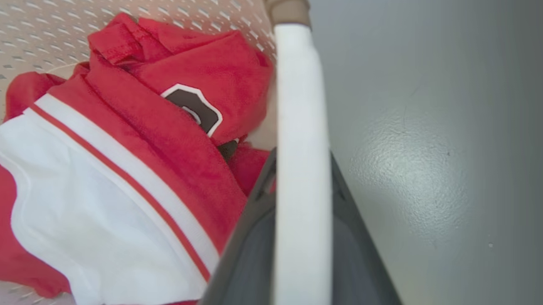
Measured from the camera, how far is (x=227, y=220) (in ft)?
0.510

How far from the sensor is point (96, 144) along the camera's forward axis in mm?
153

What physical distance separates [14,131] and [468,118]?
10.15 inches

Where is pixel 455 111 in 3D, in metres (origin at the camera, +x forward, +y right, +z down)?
(0.186, 0.117, -0.026)

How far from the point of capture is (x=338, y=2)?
201mm

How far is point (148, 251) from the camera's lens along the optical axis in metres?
0.151

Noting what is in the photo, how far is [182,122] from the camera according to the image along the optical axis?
16.2 cm

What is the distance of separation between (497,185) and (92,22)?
0.264 metres

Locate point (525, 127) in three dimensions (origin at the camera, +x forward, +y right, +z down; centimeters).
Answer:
(18.0, 15.9, -1.5)

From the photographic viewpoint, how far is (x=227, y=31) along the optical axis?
0.514ft

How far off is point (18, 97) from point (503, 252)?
0.307 metres

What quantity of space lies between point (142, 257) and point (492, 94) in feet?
0.727

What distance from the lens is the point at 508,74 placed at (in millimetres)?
183

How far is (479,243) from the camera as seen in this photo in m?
0.186

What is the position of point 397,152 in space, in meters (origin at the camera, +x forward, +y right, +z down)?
(0.194, 0.082, 0.000)

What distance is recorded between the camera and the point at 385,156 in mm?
196

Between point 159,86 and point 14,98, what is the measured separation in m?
0.092
